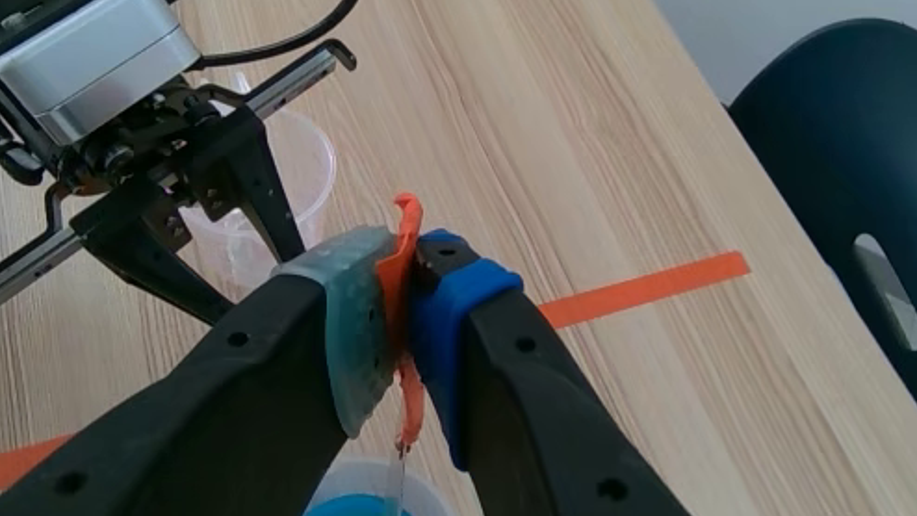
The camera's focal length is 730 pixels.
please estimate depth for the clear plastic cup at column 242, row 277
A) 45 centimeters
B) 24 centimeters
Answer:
A)
